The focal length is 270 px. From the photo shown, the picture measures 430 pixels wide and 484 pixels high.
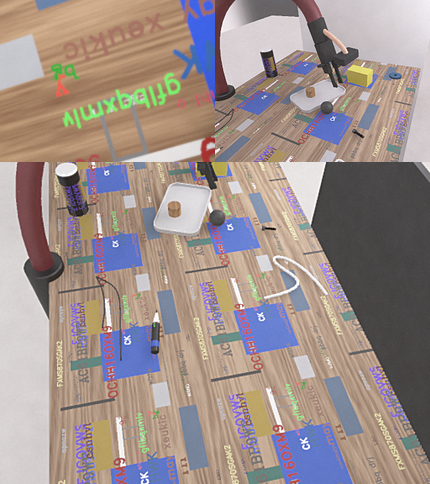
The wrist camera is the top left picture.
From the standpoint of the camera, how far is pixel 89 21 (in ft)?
0.578

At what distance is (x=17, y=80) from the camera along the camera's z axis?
183 mm

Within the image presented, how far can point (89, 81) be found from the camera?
0.581 feet

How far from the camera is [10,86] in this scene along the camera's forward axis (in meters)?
0.183

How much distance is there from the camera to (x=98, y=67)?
0.176 m
